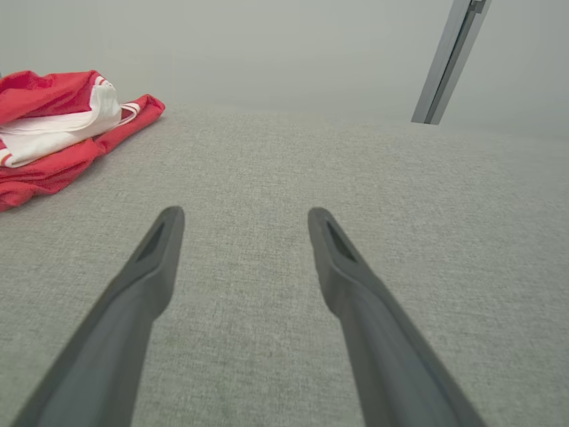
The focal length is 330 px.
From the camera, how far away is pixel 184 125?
0.352 metres

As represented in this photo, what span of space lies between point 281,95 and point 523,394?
652 millimetres

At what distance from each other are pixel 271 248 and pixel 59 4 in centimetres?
75.7

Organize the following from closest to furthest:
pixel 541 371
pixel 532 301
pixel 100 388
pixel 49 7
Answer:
1. pixel 100 388
2. pixel 541 371
3. pixel 532 301
4. pixel 49 7

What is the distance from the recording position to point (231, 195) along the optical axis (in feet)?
0.841

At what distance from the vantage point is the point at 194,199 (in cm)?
24.8

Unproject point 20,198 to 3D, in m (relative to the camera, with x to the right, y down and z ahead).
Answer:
(-0.195, -0.010, 0.220)

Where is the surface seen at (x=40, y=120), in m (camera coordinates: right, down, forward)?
(-0.219, -0.083, 0.266)

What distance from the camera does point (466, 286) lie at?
0.211 metres

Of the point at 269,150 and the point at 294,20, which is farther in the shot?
the point at 294,20

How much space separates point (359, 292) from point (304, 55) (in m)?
0.668

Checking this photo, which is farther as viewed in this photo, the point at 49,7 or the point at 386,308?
the point at 49,7

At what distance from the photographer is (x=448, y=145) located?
36.5 centimetres

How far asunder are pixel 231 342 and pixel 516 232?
22.3cm

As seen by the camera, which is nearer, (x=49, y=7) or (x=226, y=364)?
(x=226, y=364)

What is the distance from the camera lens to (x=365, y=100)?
2.313ft

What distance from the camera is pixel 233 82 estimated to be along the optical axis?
69.3cm

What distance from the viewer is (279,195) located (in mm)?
262

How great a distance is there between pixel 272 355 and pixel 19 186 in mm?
214

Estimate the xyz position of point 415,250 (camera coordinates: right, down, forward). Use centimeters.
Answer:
(8.8, 2.5, 23.0)

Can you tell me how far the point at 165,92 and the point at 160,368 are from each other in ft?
2.269

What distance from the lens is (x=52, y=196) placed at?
0.783 feet

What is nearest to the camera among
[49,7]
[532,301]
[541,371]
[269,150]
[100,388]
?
[100,388]
